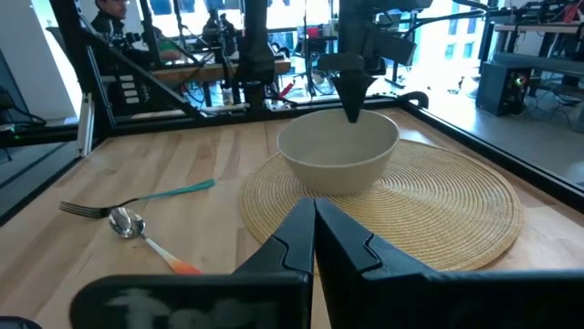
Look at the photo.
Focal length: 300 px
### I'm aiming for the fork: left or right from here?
Left.

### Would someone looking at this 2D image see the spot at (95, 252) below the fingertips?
Yes.

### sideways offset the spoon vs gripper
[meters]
Left: 0.216 metres.

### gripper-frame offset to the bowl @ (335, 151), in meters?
Right: 0.061 metres / down: 0.101 metres / forward: 0.382 metres.

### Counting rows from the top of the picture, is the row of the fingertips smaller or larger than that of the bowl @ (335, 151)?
Larger.

